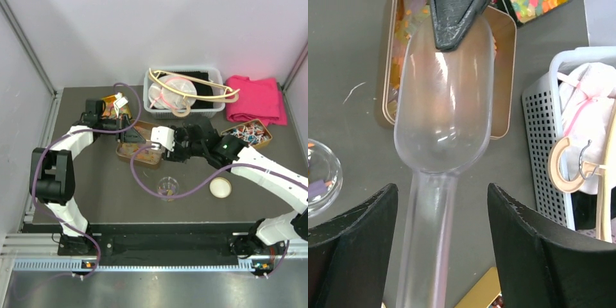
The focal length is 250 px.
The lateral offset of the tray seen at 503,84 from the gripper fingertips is 89 mm to the right.
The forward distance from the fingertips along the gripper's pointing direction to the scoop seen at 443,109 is 43 mm.
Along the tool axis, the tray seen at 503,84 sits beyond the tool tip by 254 mm.
